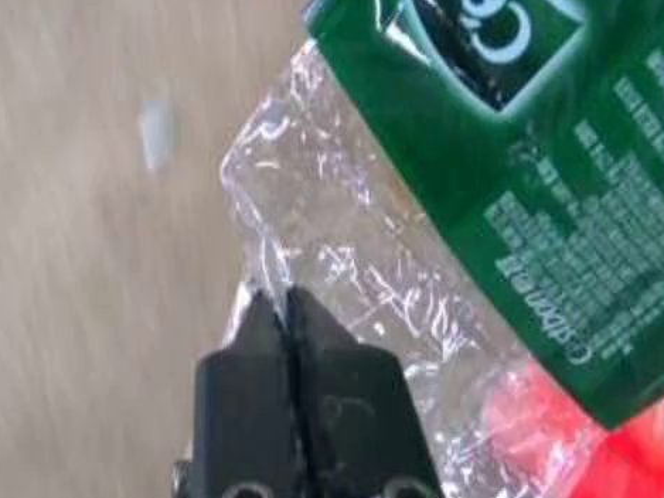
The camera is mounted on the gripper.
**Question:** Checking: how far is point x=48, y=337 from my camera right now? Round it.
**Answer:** 39 cm

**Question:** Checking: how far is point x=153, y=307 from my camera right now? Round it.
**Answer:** 40 cm

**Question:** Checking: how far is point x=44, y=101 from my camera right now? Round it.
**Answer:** 48 cm

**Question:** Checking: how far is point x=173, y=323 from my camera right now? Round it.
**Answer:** 39 cm

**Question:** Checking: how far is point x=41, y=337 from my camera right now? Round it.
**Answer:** 39 cm

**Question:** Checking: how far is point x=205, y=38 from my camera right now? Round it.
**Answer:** 50 cm

